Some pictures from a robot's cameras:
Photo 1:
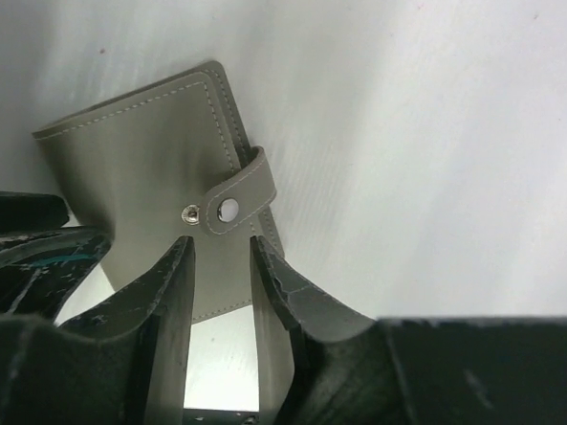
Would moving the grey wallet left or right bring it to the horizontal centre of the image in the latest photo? Right.
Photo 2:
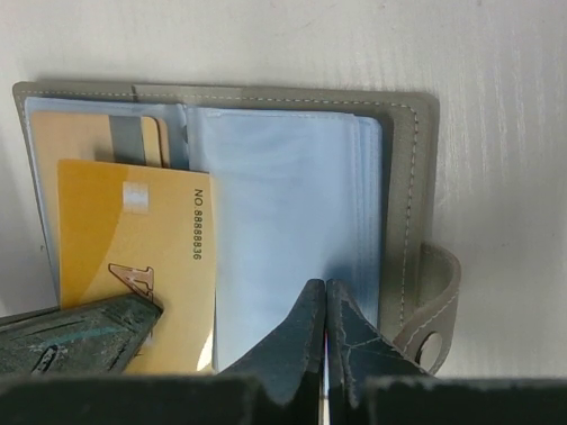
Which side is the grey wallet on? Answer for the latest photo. Right.
